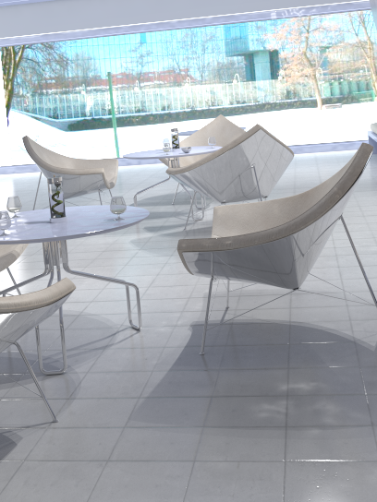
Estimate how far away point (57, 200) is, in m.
3.35
